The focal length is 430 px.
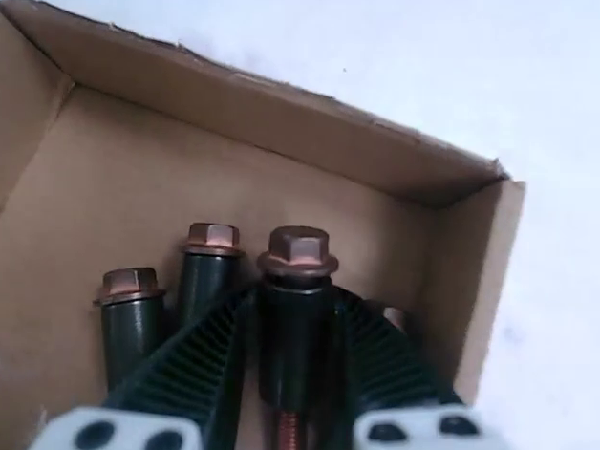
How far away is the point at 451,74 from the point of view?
0.160 m

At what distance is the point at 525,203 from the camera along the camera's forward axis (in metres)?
0.152

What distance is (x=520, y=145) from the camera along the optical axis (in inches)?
6.12

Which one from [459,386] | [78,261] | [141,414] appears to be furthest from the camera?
[78,261]

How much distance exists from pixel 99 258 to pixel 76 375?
38 mm

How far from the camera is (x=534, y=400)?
0.141 m

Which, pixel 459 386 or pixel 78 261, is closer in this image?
pixel 459 386

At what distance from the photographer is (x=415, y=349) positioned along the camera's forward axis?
99 millimetres

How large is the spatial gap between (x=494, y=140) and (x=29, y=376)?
178 millimetres

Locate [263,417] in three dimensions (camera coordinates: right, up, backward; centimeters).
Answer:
(-1.1, -6.0, -13.4)

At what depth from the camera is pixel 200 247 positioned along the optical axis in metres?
0.130

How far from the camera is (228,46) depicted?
0.162 m

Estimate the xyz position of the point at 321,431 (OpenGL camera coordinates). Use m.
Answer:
(0.006, -0.062, -0.129)

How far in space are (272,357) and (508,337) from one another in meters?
0.082

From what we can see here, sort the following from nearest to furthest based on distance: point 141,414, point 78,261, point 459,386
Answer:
point 141,414
point 459,386
point 78,261

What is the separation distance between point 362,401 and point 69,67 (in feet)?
0.457

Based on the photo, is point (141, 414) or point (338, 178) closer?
point (141, 414)

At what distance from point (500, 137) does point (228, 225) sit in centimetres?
10.2

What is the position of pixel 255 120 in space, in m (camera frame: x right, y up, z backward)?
(-0.014, 0.032, -0.132)

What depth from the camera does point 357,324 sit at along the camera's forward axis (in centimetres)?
10.9

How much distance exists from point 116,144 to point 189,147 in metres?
0.026

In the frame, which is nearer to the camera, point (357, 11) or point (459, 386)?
point (459, 386)

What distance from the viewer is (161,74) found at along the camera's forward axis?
12.5 centimetres
